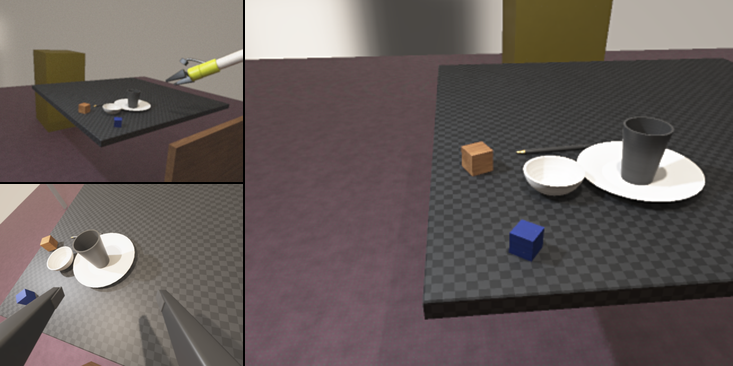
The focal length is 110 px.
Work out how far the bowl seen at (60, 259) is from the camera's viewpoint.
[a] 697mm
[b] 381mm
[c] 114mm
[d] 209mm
b

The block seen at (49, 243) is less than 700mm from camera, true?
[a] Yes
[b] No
a

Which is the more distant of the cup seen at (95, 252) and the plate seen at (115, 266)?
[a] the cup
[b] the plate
b

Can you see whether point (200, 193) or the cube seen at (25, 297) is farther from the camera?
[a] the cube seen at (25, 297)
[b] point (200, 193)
b

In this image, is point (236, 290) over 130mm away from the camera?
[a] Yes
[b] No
a

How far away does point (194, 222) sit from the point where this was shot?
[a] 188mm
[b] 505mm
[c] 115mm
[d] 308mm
d

